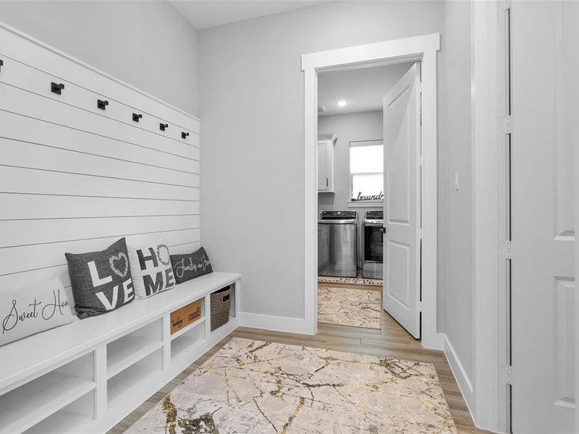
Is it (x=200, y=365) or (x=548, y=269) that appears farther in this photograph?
(x=200, y=365)

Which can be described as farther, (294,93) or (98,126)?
(294,93)

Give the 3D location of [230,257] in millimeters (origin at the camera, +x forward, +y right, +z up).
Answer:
(2992, -550, -381)

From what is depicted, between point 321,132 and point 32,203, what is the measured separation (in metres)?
4.87

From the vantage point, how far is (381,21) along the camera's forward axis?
102 inches

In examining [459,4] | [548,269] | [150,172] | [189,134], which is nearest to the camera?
[548,269]

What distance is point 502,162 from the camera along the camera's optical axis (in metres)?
1.51

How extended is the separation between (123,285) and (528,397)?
2.18 metres

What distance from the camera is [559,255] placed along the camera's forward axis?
1334 millimetres

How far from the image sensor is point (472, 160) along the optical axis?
5.45 ft

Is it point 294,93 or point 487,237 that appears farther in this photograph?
point 294,93

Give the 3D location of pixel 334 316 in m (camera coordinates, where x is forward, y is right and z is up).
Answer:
(3.17, 0.44, -0.98)

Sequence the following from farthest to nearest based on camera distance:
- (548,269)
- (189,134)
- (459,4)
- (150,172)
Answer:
(189,134) → (150,172) → (459,4) → (548,269)

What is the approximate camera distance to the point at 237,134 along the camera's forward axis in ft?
9.70

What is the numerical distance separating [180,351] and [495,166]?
7.10 ft

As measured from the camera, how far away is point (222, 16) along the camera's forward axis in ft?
9.48

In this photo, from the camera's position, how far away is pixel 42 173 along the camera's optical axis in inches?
66.1

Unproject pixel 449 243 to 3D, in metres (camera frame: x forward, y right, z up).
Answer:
(2.25, 1.11, -0.18)

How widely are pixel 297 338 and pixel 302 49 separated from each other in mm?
2442

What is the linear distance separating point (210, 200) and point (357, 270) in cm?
303

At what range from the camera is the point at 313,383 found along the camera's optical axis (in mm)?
1930

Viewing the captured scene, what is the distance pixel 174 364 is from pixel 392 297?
204 centimetres

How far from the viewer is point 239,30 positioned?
295 centimetres
